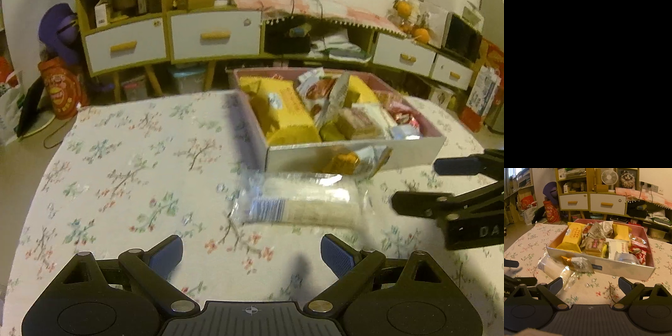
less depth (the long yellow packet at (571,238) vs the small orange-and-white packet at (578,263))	The small orange-and-white packet.
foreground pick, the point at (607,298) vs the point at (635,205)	The point at (607,298).
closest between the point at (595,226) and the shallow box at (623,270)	The shallow box at (623,270).
